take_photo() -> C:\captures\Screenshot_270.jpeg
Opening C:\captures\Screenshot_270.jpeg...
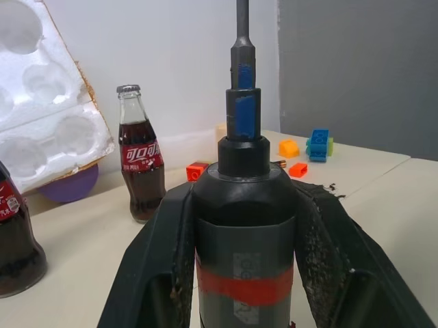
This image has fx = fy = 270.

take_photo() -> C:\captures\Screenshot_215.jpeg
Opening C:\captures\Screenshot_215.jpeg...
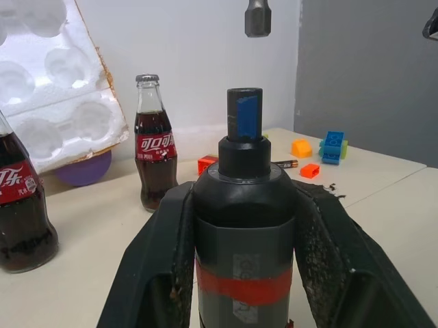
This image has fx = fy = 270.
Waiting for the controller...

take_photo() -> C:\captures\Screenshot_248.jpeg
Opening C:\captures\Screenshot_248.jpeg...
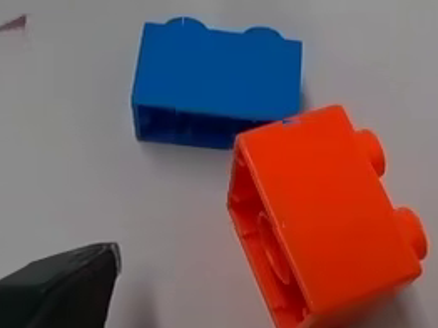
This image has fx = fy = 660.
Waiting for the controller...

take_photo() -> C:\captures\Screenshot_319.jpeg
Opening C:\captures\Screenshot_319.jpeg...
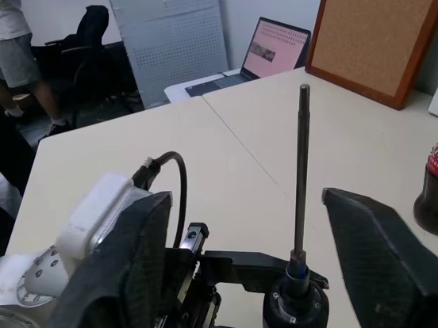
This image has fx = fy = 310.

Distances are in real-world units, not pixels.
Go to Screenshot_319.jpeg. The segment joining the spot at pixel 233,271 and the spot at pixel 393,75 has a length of 22.4 inches.
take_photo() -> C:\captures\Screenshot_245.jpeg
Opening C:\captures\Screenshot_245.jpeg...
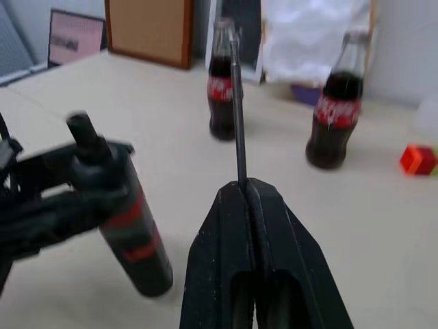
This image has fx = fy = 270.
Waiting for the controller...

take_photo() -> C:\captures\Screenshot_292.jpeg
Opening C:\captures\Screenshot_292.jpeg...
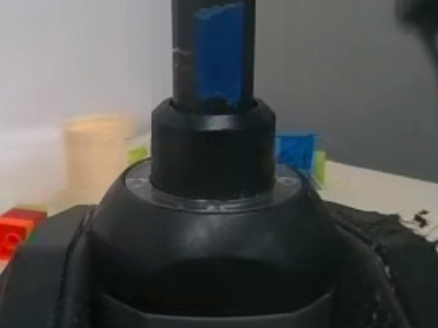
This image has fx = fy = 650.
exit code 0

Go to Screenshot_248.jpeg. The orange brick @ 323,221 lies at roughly 3.9 inches from the camera.
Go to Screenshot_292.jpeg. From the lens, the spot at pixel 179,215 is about 3.1 inches away.
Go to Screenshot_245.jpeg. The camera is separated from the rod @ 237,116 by 4.1 inches.
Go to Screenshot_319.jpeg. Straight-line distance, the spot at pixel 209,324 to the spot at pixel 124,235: 5.9 inches.
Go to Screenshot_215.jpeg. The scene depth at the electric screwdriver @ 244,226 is 3.1 inches.
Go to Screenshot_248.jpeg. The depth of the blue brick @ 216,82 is 5.1 inches.
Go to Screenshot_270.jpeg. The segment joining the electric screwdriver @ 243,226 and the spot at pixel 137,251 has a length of 1.2 inches.
